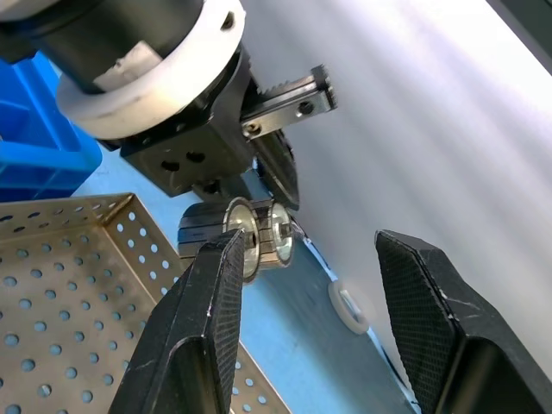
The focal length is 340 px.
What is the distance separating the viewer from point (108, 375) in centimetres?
18.6

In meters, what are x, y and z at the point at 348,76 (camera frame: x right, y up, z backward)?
(0.122, 0.209, -0.521)

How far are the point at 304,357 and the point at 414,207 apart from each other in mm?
290

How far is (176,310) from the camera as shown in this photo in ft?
0.218

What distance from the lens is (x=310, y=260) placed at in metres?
0.584

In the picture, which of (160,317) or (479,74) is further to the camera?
(479,74)

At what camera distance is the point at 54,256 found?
0.676 ft

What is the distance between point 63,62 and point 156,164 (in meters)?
0.041

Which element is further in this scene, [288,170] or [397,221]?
[397,221]

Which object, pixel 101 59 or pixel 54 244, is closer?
pixel 101 59

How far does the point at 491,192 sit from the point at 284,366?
0.375 meters

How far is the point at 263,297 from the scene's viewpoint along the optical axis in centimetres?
38.0

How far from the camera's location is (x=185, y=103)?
10.1cm

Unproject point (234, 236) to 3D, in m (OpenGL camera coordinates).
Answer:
(-0.010, -0.007, -0.091)

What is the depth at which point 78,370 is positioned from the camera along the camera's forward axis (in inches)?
6.86

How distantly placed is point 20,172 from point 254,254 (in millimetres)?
140

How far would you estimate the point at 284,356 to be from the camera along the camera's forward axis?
339mm
